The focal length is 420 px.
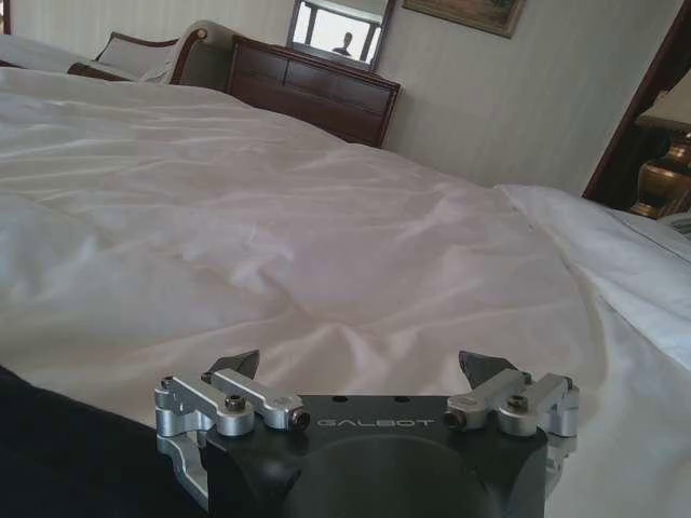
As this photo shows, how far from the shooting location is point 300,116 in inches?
112.74

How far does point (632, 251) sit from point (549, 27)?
282.6 centimetres

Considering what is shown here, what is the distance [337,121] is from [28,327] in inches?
109.71

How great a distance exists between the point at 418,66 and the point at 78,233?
3.18 meters

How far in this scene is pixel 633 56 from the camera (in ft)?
9.32

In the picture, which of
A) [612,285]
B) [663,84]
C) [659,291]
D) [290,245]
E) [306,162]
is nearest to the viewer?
[290,245]

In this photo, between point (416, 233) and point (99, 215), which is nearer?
point (99, 215)

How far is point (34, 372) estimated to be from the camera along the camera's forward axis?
222 millimetres

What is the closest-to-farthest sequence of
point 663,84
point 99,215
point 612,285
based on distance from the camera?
point 99,215
point 612,285
point 663,84

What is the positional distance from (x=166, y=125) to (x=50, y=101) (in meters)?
0.19

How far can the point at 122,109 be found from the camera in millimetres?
826

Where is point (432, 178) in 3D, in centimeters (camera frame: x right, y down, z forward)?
(24.7, -22.7, 114.1)

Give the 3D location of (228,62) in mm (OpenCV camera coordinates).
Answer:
(-798, -1424, 2971)

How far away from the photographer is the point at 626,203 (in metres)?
3.01

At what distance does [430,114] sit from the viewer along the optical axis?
3184 mm

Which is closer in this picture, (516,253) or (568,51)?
(516,253)

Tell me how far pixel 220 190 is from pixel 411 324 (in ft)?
1.00

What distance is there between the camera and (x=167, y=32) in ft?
10.70

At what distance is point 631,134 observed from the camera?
9.487 feet

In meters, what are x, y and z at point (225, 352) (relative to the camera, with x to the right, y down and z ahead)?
(-0.077, 0.060, 0.280)

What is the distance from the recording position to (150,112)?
0.87 metres

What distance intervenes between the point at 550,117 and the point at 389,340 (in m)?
3.28

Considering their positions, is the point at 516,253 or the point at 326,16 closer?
the point at 516,253
